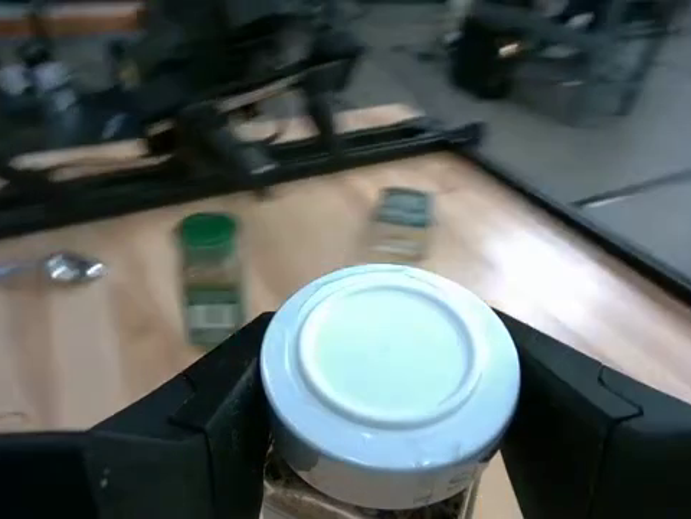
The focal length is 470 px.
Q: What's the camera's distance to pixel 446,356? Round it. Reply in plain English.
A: Along the camera's viewing axis, pixel 446,356 is 3 in out.
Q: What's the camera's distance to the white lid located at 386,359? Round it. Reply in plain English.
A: Along the camera's viewing axis, the white lid located at 386,359 is 3 in out.
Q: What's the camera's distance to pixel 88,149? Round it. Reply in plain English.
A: Along the camera's viewing axis, pixel 88,149 is 25 in out.
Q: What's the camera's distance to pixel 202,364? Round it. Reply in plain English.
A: Along the camera's viewing axis, pixel 202,364 is 3 in out.
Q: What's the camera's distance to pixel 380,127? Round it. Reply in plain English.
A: Along the camera's viewing axis, pixel 380,127 is 28 in out.
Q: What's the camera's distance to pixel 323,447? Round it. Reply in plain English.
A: Along the camera's viewing axis, pixel 323,447 is 3 in out.
